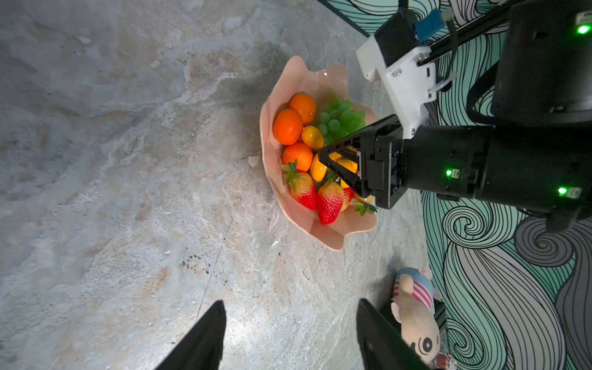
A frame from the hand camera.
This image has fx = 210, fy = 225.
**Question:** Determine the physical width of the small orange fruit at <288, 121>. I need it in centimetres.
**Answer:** approximately 3.6 cm

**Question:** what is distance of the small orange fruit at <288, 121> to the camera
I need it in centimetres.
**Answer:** approximately 26.0 cm

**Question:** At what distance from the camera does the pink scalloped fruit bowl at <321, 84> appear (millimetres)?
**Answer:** approximately 317 mm

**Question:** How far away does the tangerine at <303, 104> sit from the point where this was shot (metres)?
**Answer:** approximately 0.285 m

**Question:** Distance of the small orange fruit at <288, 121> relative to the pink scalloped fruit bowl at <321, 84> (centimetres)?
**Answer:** approximately 10.4 cm

